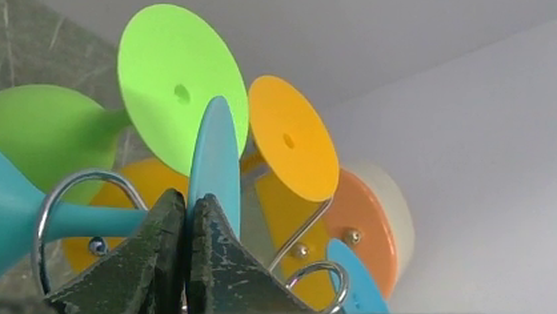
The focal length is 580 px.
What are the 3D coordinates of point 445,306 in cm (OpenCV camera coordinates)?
(25.2, 22.8, 91.9)

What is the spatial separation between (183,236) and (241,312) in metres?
0.042

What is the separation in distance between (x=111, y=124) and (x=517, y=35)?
2.864ft

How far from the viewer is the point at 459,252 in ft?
3.055

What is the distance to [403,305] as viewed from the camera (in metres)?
0.946

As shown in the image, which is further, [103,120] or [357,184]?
[357,184]

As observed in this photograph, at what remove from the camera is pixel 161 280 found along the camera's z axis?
0.091m

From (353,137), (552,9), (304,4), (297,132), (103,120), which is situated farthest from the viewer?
(353,137)

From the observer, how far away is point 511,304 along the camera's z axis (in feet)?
2.894

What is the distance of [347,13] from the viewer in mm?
841

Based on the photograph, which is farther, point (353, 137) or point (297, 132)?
point (353, 137)

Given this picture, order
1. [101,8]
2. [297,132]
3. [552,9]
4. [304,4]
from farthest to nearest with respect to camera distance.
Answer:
[552,9], [304,4], [101,8], [297,132]

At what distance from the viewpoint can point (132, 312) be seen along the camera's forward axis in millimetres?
72

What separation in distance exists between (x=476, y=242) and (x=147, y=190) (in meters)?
0.704

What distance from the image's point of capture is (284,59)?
917 mm

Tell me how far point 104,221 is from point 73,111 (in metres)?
0.124

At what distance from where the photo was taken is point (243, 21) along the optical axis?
811 mm

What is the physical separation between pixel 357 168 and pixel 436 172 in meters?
0.207

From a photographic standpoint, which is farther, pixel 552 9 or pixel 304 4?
pixel 552 9

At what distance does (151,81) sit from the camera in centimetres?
21.8

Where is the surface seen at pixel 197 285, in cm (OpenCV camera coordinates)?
(-1.2, 1.9, 8.6)

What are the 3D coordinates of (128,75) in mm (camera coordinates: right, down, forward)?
(-56, -30, 208)

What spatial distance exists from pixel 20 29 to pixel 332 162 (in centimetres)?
47.0
